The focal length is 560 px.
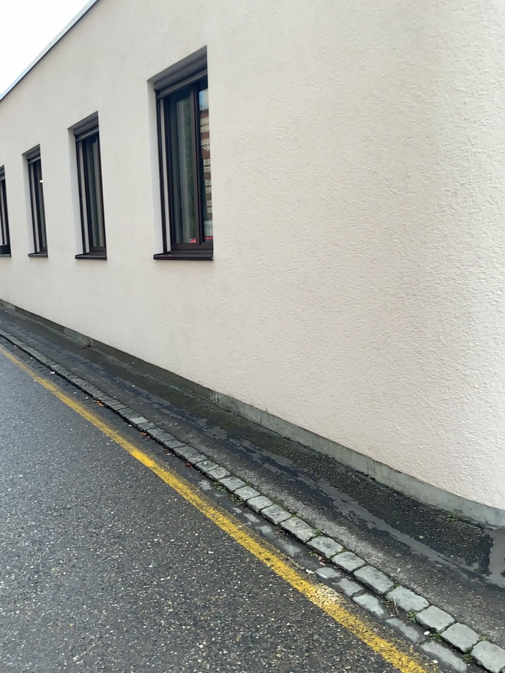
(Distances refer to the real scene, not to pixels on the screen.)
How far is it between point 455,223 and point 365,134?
0.80m

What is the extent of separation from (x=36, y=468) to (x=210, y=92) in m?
3.21

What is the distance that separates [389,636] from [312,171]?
8.85 feet

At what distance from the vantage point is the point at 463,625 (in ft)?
7.67

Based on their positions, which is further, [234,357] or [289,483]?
[234,357]

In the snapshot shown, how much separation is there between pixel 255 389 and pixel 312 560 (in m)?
1.84

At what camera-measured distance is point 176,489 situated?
3586 millimetres

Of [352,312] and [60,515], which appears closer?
[60,515]

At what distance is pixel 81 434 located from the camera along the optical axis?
14.6ft

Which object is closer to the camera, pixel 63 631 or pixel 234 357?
pixel 63 631

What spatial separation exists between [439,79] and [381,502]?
237cm

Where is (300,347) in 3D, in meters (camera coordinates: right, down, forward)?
(0.34, 0.13, 3.98)

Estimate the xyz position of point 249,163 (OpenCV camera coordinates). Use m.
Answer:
(-0.01, -1.27, 4.28)

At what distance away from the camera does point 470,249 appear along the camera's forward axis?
9.48ft

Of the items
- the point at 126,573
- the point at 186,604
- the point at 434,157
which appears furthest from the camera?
the point at 434,157

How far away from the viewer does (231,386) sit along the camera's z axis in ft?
15.7

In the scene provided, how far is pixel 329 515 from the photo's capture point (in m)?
3.21

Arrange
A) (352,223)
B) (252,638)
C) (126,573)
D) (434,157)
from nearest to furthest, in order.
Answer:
1. (252,638)
2. (126,573)
3. (434,157)
4. (352,223)

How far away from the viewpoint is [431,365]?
3141 mm

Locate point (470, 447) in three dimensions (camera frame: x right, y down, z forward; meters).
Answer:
(1.19, 0.64, 3.03)

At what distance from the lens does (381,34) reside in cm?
312

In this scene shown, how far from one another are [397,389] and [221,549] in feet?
4.46

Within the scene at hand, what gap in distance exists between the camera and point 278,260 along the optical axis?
409 centimetres
